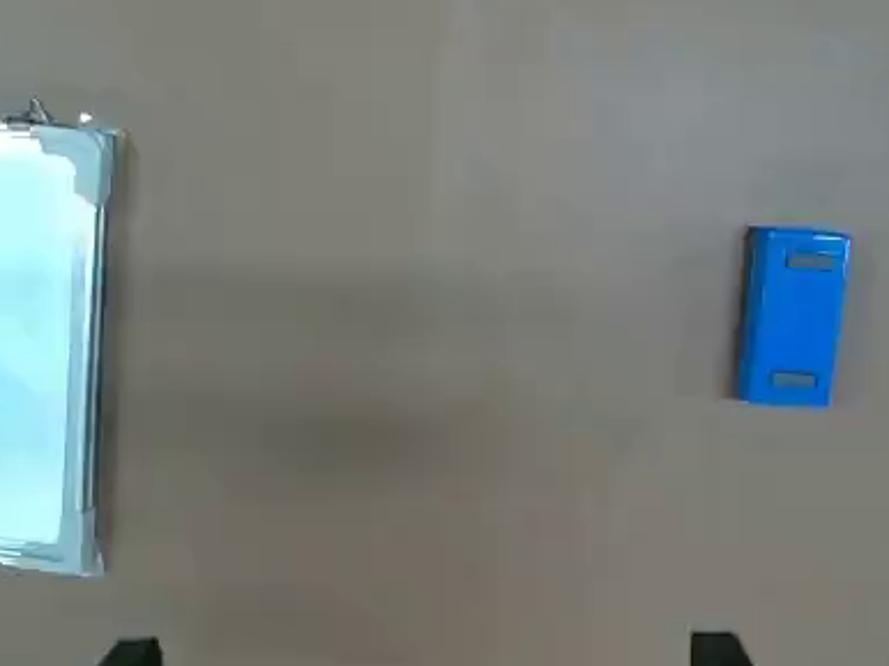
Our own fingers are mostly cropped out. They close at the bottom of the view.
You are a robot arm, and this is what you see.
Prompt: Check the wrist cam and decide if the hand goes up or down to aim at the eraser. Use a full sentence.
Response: In the gripper's camera frame, the direction toward the eraser is up.

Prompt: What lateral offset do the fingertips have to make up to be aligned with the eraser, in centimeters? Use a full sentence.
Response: The lateral move that lines the hand up with the eraser is 19.6 cm right.

